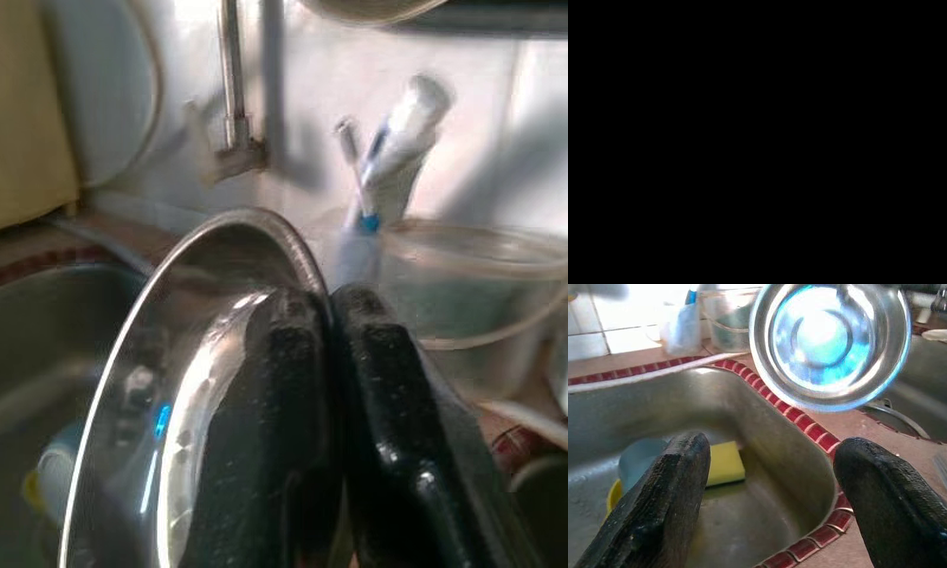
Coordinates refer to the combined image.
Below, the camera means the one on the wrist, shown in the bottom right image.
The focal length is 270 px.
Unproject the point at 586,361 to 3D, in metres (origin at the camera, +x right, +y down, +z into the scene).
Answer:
(-0.266, -0.100, 0.397)

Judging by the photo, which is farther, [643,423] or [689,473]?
[643,423]

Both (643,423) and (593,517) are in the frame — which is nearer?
(593,517)

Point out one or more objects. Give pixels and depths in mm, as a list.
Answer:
- steel bowl (830,334): 268 mm

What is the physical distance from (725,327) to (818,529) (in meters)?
0.311

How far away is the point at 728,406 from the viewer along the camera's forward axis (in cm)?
44.4

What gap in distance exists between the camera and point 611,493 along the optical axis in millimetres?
333

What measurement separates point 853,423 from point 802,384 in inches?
3.15

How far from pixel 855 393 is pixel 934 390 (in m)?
0.483

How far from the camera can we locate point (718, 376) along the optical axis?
1.383ft

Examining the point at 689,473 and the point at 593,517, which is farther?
the point at 593,517

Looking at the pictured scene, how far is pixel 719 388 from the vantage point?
431mm

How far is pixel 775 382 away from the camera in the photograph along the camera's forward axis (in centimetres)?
25.9

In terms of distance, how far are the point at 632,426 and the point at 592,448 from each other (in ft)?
0.221

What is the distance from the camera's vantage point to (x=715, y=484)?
40.8 cm

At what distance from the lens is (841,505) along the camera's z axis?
21.7 centimetres

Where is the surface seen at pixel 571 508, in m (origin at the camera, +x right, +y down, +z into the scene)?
(-0.274, 0.122, 0.377)

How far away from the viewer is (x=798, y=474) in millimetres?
332
